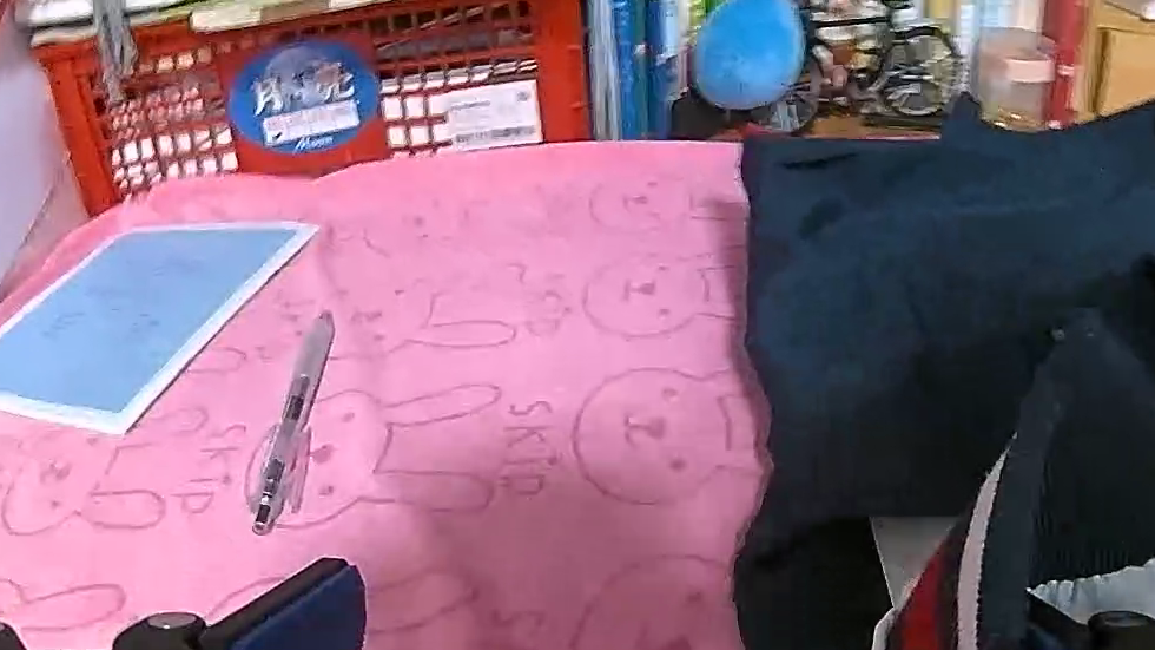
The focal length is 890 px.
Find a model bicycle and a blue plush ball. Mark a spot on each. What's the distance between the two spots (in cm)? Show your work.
Model bicycle: at (871, 63), depth ≈ 56.9 cm
Blue plush ball: at (747, 52), depth ≈ 50.6 cm
Difference across the image ≈ 9.4 cm
Depth difference = 56.9 − 50.6 = 6.3 cm
Total distance = √(difference across the image² + depth difference²) = √(9.4² + 6.3²) = 11.3 cm
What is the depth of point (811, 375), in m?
0.303
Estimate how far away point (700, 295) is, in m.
0.400
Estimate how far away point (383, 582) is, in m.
0.264
